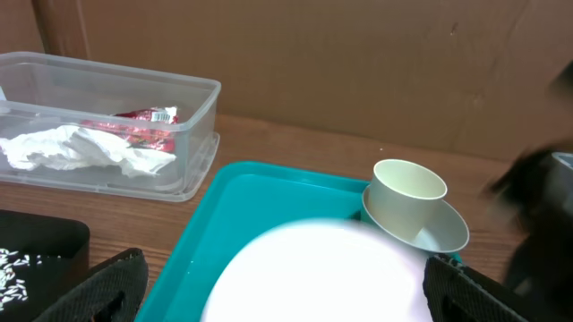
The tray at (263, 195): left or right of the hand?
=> left
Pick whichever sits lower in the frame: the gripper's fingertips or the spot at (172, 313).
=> The spot at (172, 313)
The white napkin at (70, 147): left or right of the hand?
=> left
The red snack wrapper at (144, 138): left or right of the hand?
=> left
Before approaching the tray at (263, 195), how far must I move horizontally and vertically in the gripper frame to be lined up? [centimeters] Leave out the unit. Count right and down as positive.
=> [-3.2, 14.0]
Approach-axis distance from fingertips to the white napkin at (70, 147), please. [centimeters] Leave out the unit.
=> 23.9
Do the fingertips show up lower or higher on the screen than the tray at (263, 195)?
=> Lower
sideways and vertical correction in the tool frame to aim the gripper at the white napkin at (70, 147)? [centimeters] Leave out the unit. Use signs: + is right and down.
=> [-25.5, 6.1]
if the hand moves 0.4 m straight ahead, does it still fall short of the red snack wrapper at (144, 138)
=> No
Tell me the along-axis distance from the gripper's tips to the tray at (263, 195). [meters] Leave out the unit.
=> 0.260
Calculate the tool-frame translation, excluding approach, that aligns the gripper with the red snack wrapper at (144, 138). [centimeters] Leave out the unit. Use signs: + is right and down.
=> [-15.8, 4.5]
